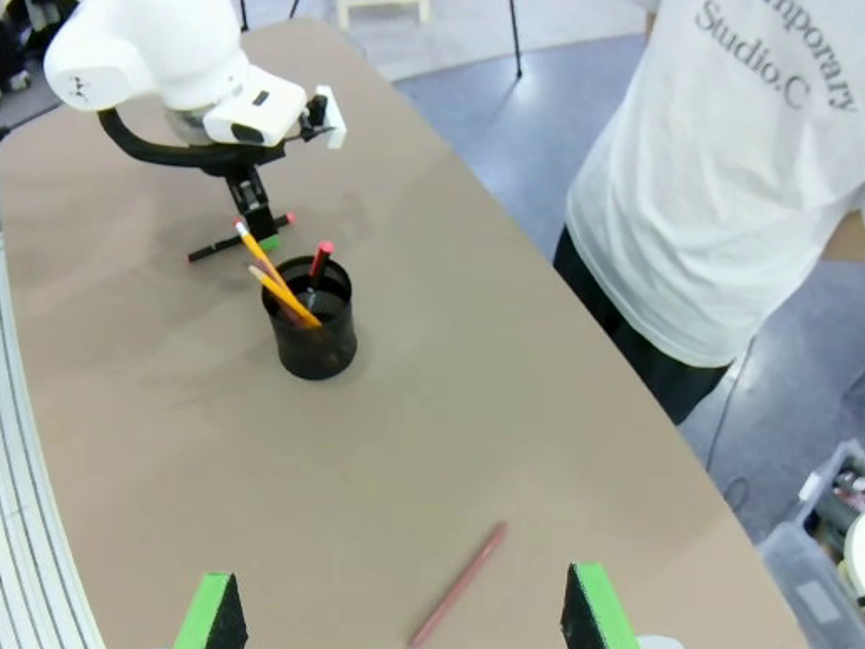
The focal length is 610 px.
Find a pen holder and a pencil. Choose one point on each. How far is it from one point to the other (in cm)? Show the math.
Pen holder: at (313, 353), depth ≈ 56.7 cm
Pencil: at (499, 531), depth ≈ 54.3 cm
Offset across the image ≈ 23.7 cm
Depth offset = 56.7 - 54.3 = 2.4 cm
Distance = sqrt(offset across the image^2 + depth offset^2) = sqrt(23.7^2 + 2.4^2) = 23.8 cm
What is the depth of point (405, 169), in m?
0.738
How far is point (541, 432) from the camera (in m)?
0.588
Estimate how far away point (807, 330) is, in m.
1.787
